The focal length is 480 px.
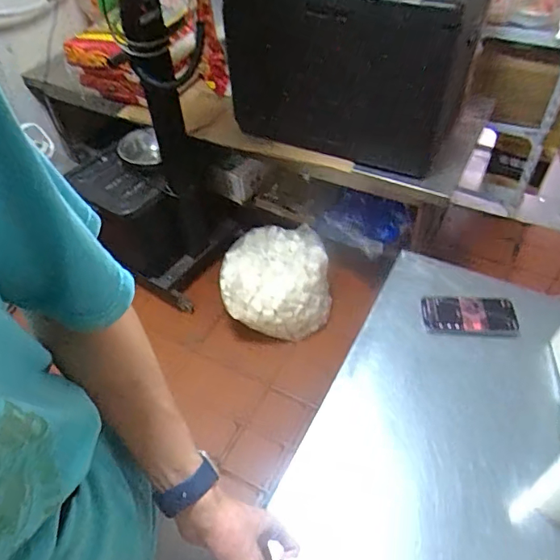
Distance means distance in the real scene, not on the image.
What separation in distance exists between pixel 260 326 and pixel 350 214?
528mm

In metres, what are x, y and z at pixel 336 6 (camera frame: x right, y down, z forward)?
(0.144, -0.689, 1.212)

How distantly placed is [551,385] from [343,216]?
1176 millimetres

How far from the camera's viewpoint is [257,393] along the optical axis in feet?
5.162

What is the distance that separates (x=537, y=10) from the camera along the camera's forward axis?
1735 millimetres

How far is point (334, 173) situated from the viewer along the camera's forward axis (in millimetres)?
1552

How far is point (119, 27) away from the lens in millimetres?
1317

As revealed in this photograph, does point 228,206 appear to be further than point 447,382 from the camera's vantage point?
Yes

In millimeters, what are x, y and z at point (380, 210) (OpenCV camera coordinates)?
(346, -241, 1656)

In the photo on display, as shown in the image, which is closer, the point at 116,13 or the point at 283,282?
the point at 116,13

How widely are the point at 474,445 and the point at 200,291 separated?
4.201 feet

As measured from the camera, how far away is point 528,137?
205.6 cm

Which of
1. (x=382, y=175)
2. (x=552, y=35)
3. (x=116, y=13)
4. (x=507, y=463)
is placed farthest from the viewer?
(x=552, y=35)

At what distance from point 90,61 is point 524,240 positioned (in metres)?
1.848

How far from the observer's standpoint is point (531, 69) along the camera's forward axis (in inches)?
71.00

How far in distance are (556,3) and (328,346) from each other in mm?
1475

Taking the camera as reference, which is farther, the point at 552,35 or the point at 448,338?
the point at 552,35

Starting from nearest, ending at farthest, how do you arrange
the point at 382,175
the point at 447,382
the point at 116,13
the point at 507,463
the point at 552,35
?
the point at 507,463, the point at 447,382, the point at 116,13, the point at 382,175, the point at 552,35

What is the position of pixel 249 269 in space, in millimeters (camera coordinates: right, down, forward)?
(-105, -38, 1670)

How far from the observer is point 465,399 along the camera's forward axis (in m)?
0.680

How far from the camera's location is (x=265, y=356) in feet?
5.771

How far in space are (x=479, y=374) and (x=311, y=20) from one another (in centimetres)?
102.9

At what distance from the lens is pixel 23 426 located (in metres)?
0.262
